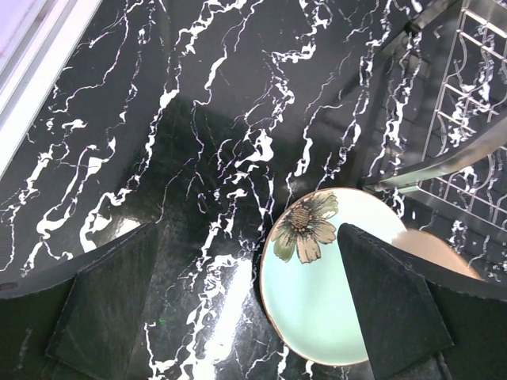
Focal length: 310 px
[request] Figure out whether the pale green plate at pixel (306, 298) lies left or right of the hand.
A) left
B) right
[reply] B
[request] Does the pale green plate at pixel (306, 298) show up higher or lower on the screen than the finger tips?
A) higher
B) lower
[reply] B
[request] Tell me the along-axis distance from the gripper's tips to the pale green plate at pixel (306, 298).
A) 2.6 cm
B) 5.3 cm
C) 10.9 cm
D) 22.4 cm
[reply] B
